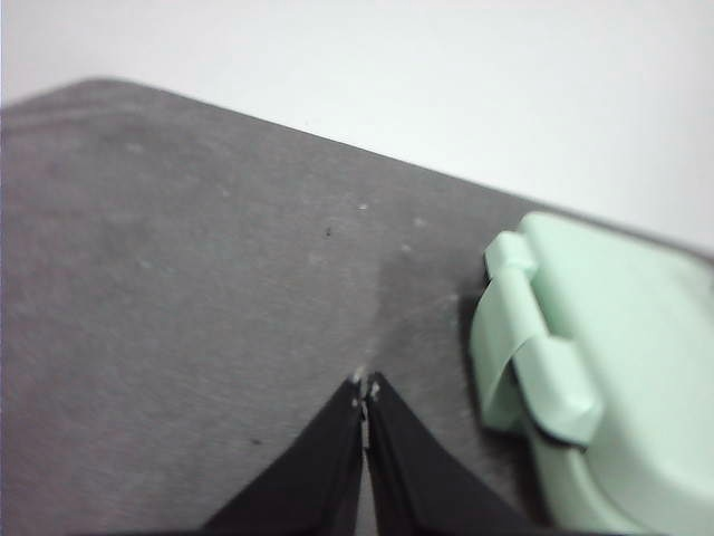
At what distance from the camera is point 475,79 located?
66.7 centimetres

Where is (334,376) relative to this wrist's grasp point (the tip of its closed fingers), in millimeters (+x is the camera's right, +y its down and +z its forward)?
(-19, 40, 180)

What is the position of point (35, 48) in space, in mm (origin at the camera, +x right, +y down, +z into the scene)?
(-435, -290, 666)

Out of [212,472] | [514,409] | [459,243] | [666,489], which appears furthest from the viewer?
[459,243]

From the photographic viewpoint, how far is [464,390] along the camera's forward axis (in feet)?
1.10

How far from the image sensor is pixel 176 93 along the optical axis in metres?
0.69

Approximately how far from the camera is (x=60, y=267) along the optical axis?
329 mm

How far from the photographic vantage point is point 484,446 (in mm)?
299

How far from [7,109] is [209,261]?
0.31 metres

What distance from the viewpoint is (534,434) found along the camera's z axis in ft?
0.82

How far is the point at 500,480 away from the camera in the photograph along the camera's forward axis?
28.1 cm

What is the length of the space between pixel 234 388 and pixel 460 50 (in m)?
0.54

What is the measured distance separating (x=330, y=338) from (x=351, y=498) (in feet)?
0.80

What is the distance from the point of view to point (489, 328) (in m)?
0.32

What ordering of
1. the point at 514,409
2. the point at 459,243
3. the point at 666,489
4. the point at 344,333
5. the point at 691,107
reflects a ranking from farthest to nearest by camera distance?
the point at 691,107, the point at 459,243, the point at 344,333, the point at 514,409, the point at 666,489

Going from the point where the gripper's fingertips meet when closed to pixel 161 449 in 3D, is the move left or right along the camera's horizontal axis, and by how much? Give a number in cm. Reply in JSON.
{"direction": "left", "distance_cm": 9.6}

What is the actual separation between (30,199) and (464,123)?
1.698ft

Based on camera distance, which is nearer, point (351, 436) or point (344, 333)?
point (351, 436)

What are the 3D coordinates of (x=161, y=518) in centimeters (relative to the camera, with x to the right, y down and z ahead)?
(-8.6, 10.5, 21.4)

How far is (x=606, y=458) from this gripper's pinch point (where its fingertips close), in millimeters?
142

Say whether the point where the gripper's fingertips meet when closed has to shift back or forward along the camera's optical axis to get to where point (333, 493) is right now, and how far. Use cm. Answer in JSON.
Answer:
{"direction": "back", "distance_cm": 5.6}

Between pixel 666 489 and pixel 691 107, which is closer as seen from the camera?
pixel 666 489

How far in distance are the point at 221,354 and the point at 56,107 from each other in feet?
1.34

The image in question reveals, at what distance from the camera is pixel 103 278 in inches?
13.02

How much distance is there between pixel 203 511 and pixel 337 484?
171mm

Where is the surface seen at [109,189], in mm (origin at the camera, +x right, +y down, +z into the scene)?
(-215, -67, 428)

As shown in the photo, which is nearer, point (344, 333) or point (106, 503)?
point (106, 503)
